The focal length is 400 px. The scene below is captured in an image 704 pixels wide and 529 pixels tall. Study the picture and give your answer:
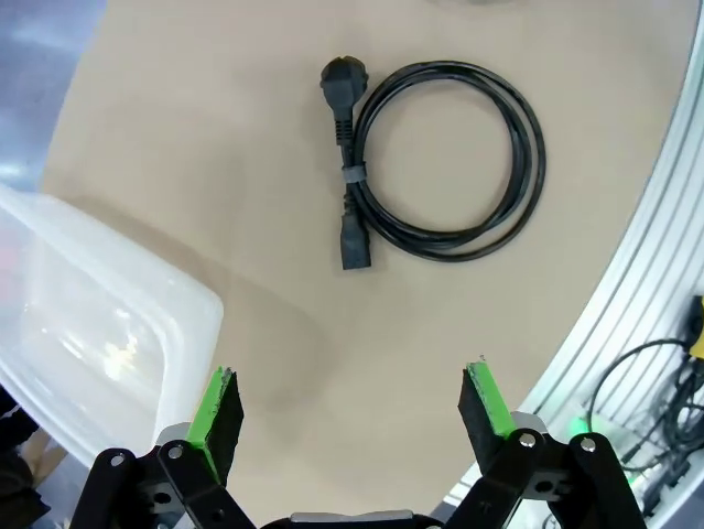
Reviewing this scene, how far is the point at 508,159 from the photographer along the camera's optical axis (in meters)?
0.299

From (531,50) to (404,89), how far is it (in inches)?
4.57

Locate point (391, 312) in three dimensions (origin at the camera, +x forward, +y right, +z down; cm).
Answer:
(33.8, 3.4, 4.1)

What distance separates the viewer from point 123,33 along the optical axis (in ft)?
1.114

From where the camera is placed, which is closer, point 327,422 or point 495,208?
point 495,208

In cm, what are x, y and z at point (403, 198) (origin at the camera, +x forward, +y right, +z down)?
(32.0, 4.2, -5.3)

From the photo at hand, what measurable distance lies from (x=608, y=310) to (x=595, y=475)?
1.485 feet

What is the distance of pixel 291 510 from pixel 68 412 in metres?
0.275

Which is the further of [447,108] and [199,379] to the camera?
[199,379]

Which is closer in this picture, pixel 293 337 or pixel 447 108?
pixel 447 108

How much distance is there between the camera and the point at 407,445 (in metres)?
0.358

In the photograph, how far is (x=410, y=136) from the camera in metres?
0.310

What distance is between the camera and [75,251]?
259 millimetres

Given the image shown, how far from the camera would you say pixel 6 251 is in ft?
1.159

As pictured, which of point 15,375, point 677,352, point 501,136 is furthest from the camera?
point 677,352

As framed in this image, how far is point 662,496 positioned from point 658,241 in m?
0.437

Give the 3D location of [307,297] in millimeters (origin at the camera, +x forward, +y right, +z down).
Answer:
(349, -39, 28)

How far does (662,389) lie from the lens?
17.17 inches

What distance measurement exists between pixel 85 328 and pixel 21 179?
1839mm

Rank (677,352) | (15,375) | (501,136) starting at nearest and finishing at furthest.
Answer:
(501,136), (15,375), (677,352)

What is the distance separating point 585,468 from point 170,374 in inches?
10.13

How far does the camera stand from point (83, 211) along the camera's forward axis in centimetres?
38.3

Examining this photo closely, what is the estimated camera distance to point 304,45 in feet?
1.024
